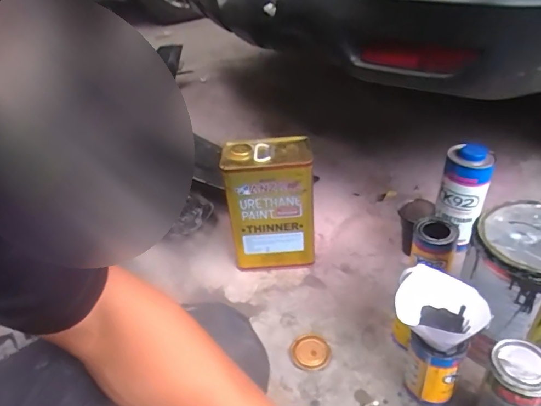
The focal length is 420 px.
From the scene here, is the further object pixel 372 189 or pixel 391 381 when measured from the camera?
pixel 372 189

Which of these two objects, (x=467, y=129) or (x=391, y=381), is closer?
(x=391, y=381)

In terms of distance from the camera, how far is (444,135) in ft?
4.319

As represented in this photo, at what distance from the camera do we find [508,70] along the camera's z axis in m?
0.619

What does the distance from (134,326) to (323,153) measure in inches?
38.01

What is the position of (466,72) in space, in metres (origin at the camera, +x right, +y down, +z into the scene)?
(0.292, -0.193, 0.631)

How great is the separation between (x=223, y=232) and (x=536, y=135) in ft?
2.521

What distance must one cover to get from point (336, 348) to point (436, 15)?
0.534 m

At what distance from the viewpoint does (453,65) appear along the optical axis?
617 millimetres

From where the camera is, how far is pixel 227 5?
0.934m

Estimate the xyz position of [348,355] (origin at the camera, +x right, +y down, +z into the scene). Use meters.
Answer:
(0.129, 0.251, 0.698)

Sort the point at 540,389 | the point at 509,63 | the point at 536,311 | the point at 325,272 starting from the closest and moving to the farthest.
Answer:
the point at 540,389, the point at 536,311, the point at 509,63, the point at 325,272

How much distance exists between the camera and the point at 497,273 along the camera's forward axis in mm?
567

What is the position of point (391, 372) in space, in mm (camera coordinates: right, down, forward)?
(190, 266, 668)

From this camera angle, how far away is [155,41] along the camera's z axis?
2514 mm

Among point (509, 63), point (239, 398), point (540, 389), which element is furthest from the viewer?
point (509, 63)

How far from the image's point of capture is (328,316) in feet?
2.527

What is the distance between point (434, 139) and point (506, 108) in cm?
44.0

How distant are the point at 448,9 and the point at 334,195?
54.9 centimetres

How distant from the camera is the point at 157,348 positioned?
13.18 inches

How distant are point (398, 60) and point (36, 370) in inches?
24.61

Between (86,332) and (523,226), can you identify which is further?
(523,226)

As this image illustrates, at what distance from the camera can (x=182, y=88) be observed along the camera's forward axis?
1.726 meters
